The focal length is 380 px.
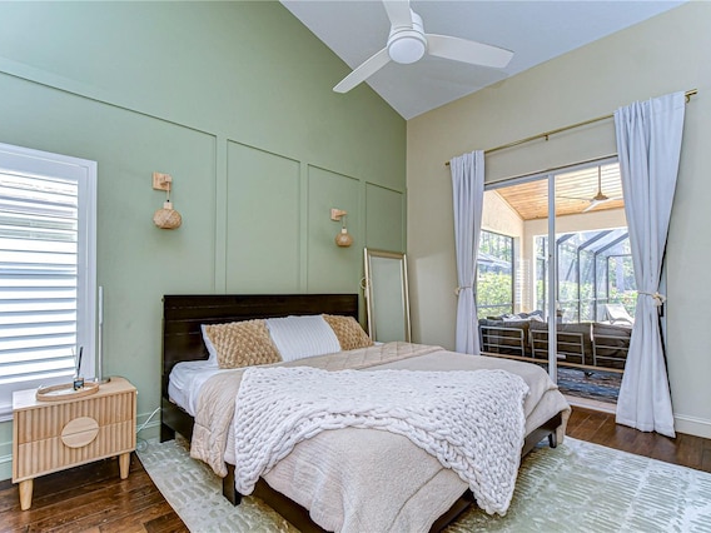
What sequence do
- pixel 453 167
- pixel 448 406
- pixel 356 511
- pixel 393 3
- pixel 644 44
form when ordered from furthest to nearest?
pixel 453 167
pixel 644 44
pixel 393 3
pixel 448 406
pixel 356 511

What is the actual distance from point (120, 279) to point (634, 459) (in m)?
3.84

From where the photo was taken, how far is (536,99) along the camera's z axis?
155 inches

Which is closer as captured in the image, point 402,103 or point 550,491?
point 550,491

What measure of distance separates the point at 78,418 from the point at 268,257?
1.92 m

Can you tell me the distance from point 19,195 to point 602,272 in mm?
4617

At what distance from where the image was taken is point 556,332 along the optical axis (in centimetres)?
385

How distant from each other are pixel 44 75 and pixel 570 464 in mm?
4320

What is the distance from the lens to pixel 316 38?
420 cm

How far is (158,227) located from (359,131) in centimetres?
264

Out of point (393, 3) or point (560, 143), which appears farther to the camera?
point (560, 143)

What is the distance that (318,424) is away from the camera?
1602 mm

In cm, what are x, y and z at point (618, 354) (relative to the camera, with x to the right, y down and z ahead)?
(246, 82, 346)

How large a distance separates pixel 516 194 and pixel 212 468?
3.87 m

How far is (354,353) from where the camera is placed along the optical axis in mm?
3217

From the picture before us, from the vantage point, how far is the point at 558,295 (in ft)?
12.6

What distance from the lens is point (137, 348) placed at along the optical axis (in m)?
2.93

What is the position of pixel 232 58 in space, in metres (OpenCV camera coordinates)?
(-1.11, -1.89, 3.49)

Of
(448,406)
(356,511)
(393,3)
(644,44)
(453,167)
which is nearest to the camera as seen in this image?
(356,511)

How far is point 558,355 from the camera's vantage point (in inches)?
151

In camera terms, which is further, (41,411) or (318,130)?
(318,130)

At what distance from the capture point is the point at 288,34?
3936 mm

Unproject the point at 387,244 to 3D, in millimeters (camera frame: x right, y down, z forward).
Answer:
(422, -286, 4956)
